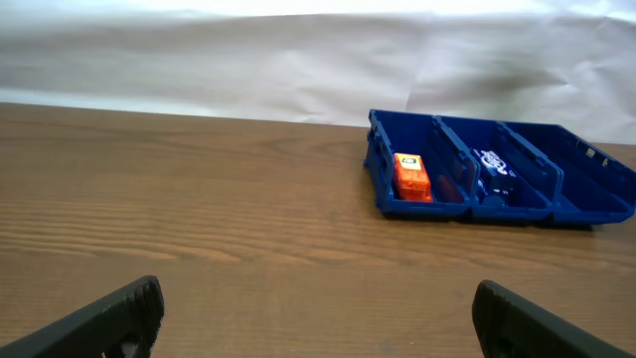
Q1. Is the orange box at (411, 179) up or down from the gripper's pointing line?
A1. down

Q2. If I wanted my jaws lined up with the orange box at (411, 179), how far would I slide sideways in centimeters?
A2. 10.4 cm to the right

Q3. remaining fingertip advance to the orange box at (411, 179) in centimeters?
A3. 28.8 cm

